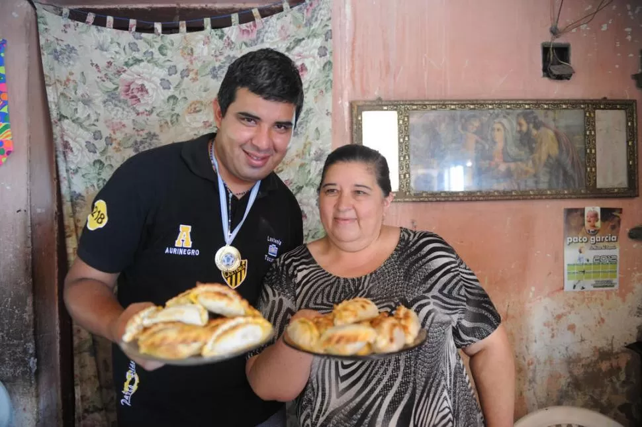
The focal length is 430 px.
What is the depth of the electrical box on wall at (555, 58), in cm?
296.7
